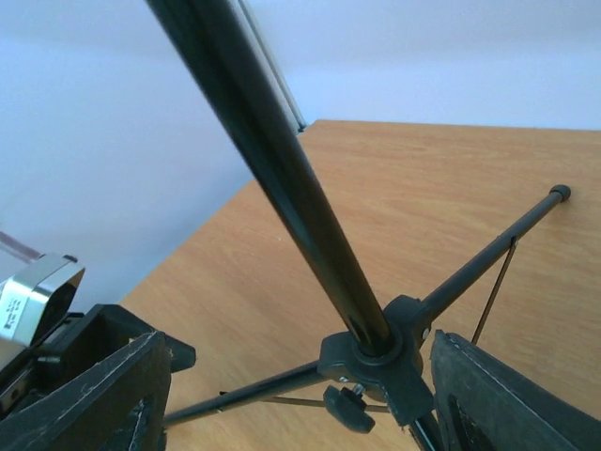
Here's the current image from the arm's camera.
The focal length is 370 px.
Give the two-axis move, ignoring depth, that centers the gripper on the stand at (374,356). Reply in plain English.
3.7 cm to the right and 6.7 cm down.
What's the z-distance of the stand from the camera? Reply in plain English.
Roughly 18.3 cm from the viewpoint.
